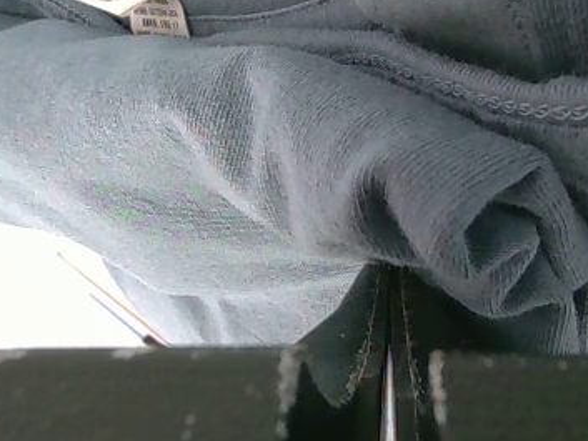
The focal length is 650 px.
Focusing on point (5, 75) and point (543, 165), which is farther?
point (5, 75)

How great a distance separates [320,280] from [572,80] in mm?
85

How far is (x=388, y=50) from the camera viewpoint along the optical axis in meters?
0.105

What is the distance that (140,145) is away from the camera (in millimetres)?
142

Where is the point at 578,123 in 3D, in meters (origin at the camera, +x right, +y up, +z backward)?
(0.039, 0.013, -0.083)

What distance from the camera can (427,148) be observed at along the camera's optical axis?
0.294 ft

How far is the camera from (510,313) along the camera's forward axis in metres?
0.098

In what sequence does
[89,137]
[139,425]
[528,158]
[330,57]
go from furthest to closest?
[89,137] → [330,57] → [528,158] → [139,425]

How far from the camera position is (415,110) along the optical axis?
3.78 inches

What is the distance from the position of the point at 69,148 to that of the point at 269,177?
6.4 cm

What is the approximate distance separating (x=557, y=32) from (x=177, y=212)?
100 mm

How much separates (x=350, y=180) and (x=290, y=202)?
1.9 centimetres

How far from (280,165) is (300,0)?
0.036m

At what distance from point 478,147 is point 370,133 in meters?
0.017

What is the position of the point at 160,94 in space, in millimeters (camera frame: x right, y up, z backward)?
(-25, 24, -128)

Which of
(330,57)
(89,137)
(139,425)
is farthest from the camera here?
(89,137)

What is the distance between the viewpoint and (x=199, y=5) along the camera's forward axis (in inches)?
5.92

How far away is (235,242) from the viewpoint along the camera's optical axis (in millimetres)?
159

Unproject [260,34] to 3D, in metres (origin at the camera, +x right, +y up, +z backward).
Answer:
(-0.007, 0.039, -0.135)

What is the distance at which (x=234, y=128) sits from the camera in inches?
4.61

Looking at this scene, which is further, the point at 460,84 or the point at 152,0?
the point at 152,0

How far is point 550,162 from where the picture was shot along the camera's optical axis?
89mm
